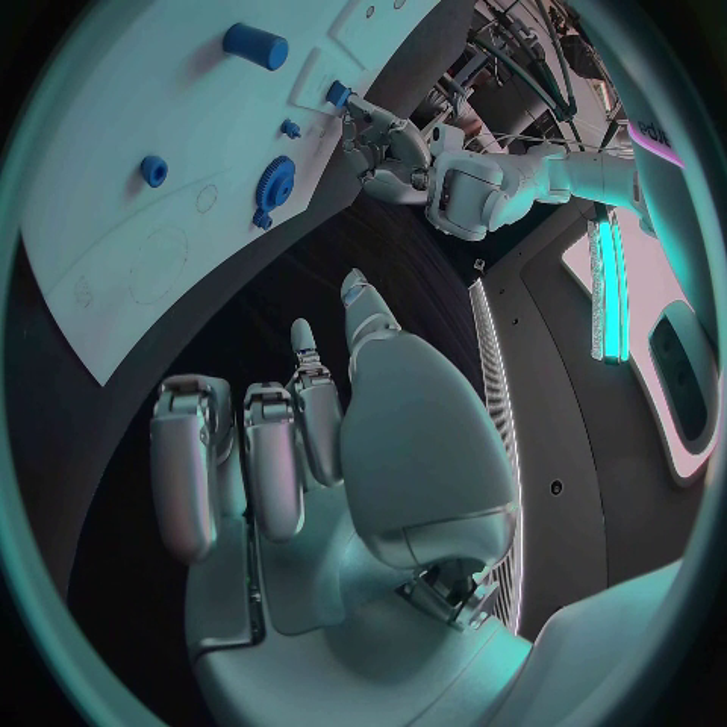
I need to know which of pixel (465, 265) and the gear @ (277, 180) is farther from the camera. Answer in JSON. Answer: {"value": "pixel (465, 265)"}
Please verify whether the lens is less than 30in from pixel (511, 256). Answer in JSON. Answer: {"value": false}
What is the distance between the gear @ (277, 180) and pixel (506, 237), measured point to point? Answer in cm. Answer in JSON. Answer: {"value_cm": 300.3}
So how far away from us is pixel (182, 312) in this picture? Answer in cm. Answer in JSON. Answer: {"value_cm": 19.8}
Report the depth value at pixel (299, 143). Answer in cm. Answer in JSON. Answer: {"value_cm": 19.0}
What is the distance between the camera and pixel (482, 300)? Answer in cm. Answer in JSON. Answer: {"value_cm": 224.6}
